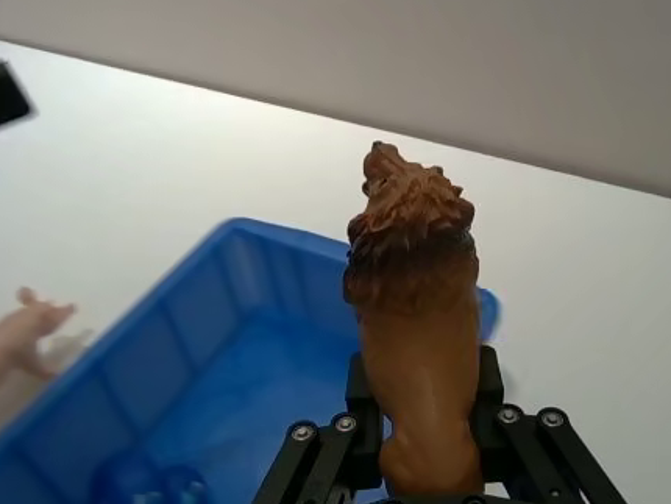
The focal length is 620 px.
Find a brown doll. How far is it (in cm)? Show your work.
Pixel: (412, 269)
Opposite edges: (359, 318), (478, 317)
Size in the image = sqrt((478 - 359)**2 + (318 - 317)**2) = 119 px
True size ~ 2.8 cm
Depth = focal length * true size / size in the image = 620 * 2.8 / 119 = 14.6 cm
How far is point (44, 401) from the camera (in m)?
0.282
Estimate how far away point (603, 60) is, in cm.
45.6
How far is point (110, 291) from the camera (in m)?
0.439
